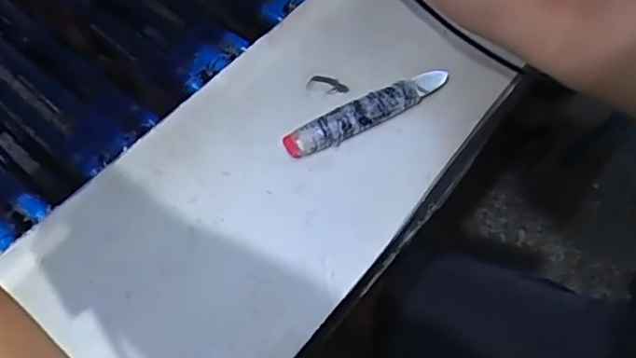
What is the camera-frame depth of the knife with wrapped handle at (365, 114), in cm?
51.0
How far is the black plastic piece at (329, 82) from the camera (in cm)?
53.6
